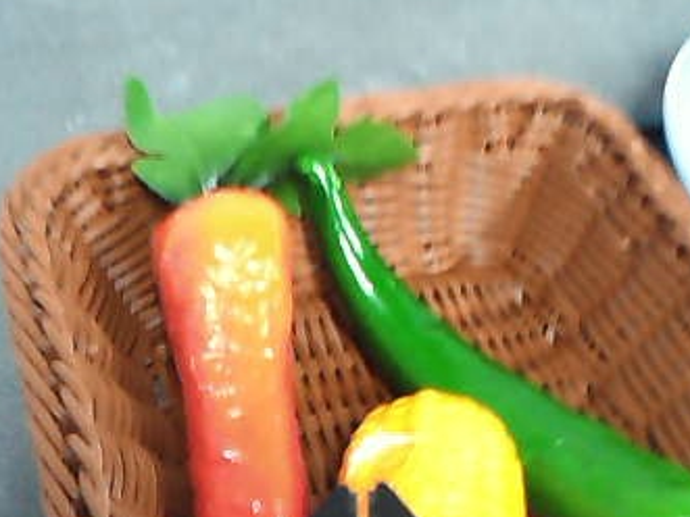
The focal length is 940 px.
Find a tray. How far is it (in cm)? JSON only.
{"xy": [540, 224], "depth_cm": 32.2}
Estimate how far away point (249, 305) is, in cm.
24.2
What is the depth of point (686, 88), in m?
0.388
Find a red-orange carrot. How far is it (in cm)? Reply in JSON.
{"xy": [219, 249], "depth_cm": 24.3}
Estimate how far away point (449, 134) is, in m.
0.308
